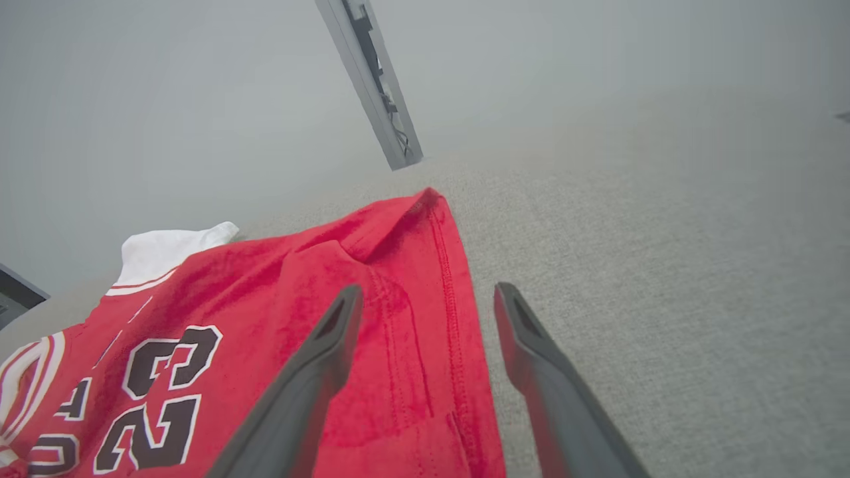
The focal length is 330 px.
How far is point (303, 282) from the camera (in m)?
0.202
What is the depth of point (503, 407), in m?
0.141
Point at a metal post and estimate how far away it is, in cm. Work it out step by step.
Position in the image: (372, 72)
Edges: (354, 87), (393, 69)
Size in the image = √((393 − 354)² + (87 − 69)²) = 43 px
Physical size ≈ 7.5 cm
Distance = focal length × physical size ÷ size in the image = 330 × 7.5 ÷ 43 = 57.6 cm
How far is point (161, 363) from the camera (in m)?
0.217
